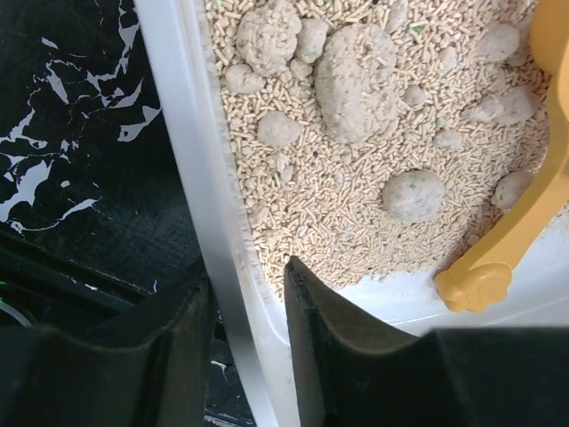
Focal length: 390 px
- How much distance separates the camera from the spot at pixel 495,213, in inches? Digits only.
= 8.4
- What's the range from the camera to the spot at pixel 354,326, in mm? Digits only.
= 80
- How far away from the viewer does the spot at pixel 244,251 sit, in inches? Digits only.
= 7.2
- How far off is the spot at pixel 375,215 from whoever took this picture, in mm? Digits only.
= 197
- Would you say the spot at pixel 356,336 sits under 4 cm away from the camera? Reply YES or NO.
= NO.
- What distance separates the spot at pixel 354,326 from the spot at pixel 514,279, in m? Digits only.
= 0.217
